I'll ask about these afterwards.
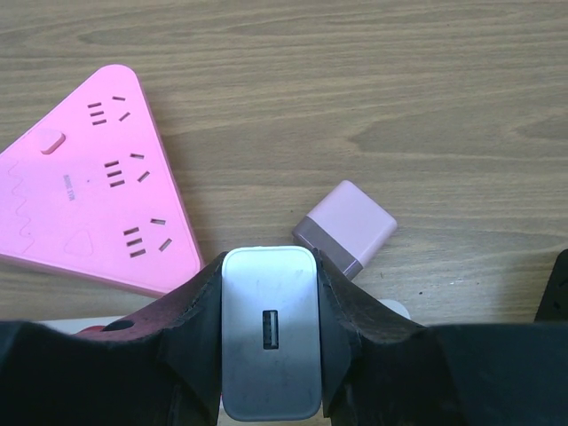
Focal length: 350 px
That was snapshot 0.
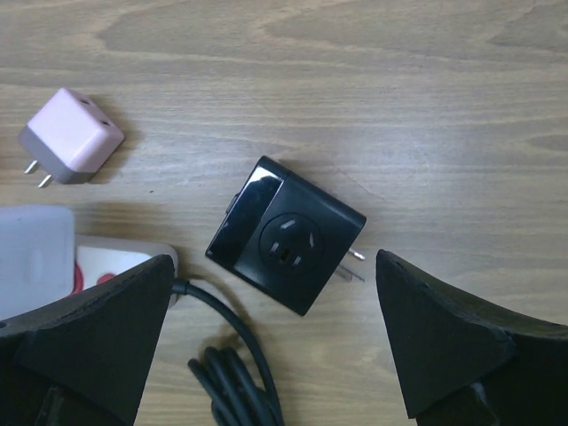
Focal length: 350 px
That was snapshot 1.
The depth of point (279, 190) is seventeen centimetres.
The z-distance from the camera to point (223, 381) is twenty-two centimetres.
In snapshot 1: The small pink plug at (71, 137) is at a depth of twenty-one centimetres.
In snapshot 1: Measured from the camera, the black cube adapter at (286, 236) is seventeen centimetres away.
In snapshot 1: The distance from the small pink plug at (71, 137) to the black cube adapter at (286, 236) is fifteen centimetres.
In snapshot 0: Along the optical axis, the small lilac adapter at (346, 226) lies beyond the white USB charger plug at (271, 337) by six centimetres.
